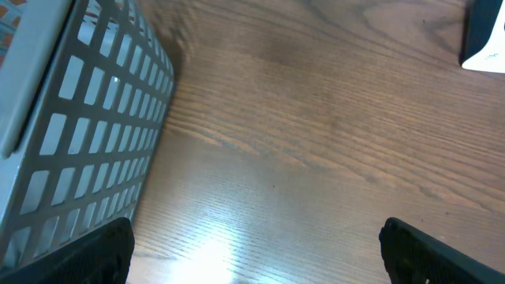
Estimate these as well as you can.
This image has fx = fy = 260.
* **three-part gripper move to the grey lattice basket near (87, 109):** left 119 mm, up 13 mm, forward 104 mm
